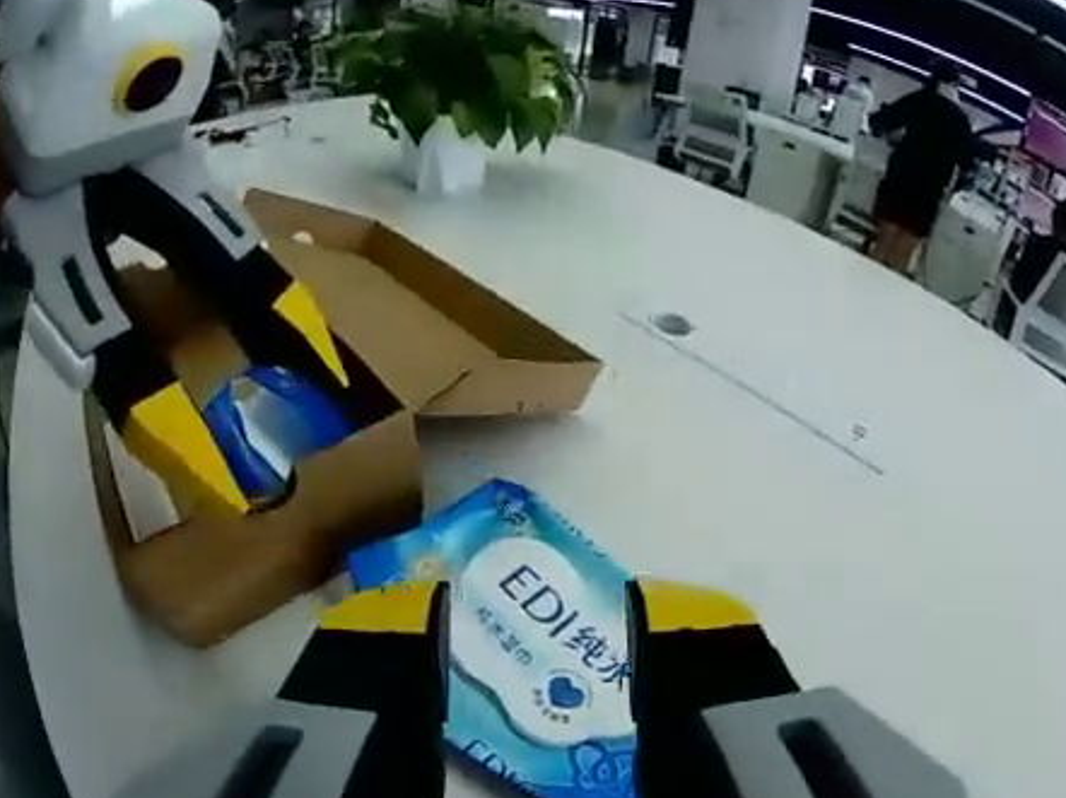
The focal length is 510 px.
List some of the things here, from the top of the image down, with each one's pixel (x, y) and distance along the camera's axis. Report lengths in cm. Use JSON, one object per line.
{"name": "green potted plant", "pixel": [449, 87], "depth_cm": 60.7}
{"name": "white office chair", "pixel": [712, 143], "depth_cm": 293.3}
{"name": "white cabinet", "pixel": [794, 179], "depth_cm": 259.3}
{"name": "white office chair", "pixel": [850, 223], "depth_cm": 250.0}
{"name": "open cardboard box", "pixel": [418, 333], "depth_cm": 36.2}

